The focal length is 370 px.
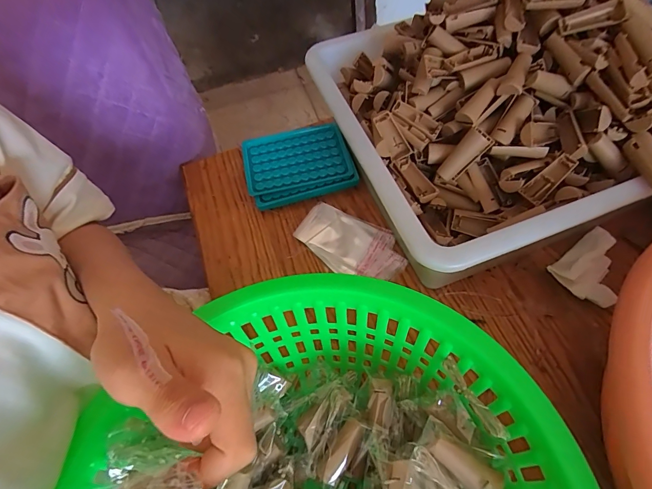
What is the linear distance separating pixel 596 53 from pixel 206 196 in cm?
43.8

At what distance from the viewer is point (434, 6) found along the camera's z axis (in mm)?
375

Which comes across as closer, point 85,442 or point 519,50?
point 85,442

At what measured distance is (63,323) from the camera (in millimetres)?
237

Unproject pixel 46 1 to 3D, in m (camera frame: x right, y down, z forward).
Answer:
(-0.270, -0.236, 0.379)

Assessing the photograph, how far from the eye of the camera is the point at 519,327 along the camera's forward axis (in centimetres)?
35.6

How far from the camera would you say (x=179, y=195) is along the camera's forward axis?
1.875 feet

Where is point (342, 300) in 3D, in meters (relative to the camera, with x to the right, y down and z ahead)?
(0.013, 0.043, 0.286)

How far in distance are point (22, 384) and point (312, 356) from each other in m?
0.202

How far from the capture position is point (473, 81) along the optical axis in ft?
1.113

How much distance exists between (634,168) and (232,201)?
42.3 cm

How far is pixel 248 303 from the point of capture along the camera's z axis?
28.8cm

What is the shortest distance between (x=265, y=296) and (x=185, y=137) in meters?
0.331

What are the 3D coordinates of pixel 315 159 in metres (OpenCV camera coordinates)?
(-0.013, -0.110, 0.480)

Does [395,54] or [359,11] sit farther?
[359,11]

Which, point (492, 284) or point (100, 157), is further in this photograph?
point (100, 157)

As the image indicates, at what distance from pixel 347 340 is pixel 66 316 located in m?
0.202

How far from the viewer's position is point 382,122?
0.332 metres

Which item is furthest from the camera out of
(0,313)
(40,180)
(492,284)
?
(492,284)

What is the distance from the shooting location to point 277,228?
1.490 ft

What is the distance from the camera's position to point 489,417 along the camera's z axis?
234 millimetres

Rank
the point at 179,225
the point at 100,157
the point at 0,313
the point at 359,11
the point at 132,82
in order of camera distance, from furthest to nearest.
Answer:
the point at 359,11 → the point at 179,225 → the point at 100,157 → the point at 132,82 → the point at 0,313

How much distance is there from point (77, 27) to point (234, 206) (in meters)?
0.235
